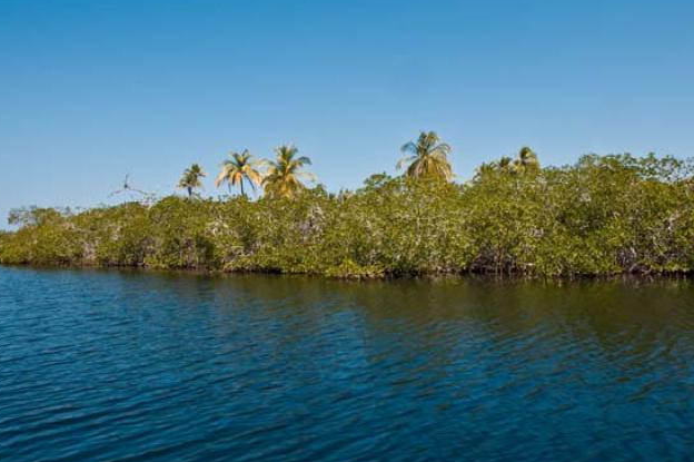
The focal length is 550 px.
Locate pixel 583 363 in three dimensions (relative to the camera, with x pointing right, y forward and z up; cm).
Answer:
(721, 1648, -404)

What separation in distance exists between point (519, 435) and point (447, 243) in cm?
3375

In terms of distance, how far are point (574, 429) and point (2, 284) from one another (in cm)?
4639

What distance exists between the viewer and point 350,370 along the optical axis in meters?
16.5

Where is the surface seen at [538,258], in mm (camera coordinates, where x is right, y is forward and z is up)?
(14953, 42062, -2169)

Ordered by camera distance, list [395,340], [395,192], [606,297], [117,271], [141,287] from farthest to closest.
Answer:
[117,271]
[395,192]
[141,287]
[606,297]
[395,340]

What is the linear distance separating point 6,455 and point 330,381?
24.7ft

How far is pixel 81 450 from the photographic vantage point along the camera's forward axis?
11.1 meters

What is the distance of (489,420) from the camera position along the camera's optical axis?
1208cm

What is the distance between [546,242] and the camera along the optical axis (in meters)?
42.4

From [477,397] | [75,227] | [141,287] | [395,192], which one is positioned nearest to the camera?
[477,397]

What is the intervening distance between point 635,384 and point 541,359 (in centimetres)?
322

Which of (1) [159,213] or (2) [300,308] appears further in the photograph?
(1) [159,213]

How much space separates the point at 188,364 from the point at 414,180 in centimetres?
3548

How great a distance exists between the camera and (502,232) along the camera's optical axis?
4343 cm

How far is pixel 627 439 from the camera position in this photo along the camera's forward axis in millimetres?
10801

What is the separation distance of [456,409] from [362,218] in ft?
111

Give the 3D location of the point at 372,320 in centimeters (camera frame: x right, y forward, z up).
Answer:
(115, 2478, -401)

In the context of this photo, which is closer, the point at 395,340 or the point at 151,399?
the point at 151,399

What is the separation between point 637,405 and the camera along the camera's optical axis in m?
12.7

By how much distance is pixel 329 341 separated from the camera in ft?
67.6

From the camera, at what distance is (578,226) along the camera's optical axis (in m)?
44.3

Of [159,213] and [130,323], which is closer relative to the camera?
[130,323]
